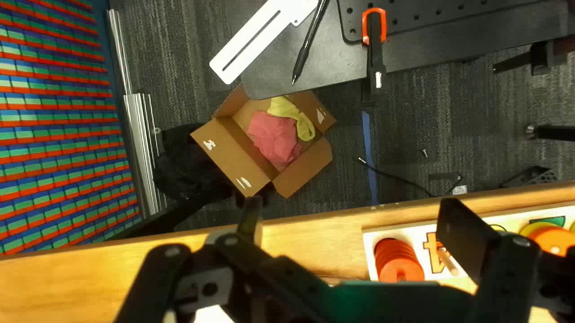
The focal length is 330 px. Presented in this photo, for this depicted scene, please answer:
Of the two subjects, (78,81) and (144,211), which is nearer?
(78,81)

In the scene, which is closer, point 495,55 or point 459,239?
point 459,239

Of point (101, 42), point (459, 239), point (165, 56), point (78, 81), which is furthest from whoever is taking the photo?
point (165, 56)

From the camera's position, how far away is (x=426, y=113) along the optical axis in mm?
1148

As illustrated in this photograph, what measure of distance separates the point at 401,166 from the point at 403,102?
0.230 m

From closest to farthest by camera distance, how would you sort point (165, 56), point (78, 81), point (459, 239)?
point (459, 239)
point (78, 81)
point (165, 56)

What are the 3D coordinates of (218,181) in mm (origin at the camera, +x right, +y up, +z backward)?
(-250, -63, -1175)

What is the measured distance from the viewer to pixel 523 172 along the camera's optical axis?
3.706ft

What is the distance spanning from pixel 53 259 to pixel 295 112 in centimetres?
85.4

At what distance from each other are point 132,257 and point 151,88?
1071 millimetres

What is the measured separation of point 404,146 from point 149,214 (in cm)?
97.8

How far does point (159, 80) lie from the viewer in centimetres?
128.2

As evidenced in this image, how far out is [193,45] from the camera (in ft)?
4.075

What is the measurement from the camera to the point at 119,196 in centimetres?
113.3

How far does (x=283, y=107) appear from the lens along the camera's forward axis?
3.788 feet

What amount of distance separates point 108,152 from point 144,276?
1.163 m

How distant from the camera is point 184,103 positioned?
128.2cm

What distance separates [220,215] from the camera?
1339 mm

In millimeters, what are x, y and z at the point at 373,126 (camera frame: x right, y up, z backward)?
(301, 134, -1181)

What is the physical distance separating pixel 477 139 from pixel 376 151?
0.342m

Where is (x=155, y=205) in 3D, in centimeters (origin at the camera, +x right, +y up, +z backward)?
(-51.4, -16.2, -126.5)

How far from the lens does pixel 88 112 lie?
1052 mm

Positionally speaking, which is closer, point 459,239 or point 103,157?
point 459,239
